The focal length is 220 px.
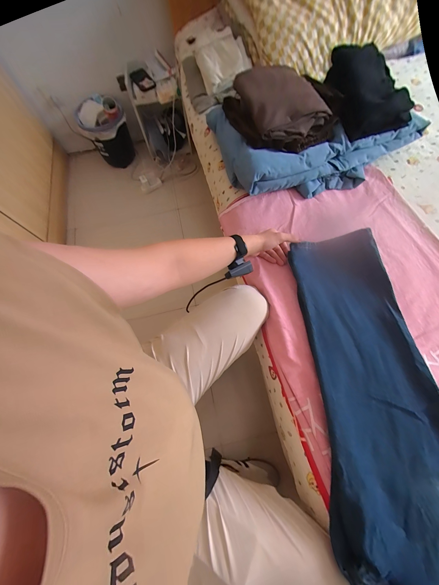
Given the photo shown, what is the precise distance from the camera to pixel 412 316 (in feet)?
1.77

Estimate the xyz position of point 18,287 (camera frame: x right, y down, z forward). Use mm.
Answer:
(-171, -4, 184)

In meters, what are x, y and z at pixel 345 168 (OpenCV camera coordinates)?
(0.390, -0.386, 0.668)

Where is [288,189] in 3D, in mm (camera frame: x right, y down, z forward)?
(215, -323, 673)

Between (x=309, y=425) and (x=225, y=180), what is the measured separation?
2.416 ft

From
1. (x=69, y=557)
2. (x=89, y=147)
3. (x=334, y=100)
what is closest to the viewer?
(x=69, y=557)

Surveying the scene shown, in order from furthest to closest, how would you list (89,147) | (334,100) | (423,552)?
(89,147), (334,100), (423,552)

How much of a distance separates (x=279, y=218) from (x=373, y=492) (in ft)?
2.15

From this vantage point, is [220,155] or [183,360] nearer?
[183,360]

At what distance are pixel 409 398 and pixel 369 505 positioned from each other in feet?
0.72

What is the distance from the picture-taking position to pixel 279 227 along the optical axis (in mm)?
656

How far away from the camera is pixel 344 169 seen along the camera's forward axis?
66.9cm

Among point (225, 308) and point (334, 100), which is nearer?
point (225, 308)

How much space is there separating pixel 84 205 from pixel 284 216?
1.23 m

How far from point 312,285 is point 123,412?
0.49 metres

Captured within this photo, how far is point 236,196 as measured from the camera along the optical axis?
2.328 feet

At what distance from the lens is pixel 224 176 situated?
28.74 inches

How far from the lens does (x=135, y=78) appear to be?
104.8 centimetres

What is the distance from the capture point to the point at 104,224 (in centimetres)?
134.6

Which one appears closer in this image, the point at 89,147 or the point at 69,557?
the point at 69,557

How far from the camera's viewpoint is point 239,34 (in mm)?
822

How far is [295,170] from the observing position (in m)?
0.63

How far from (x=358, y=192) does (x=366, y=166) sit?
104 millimetres
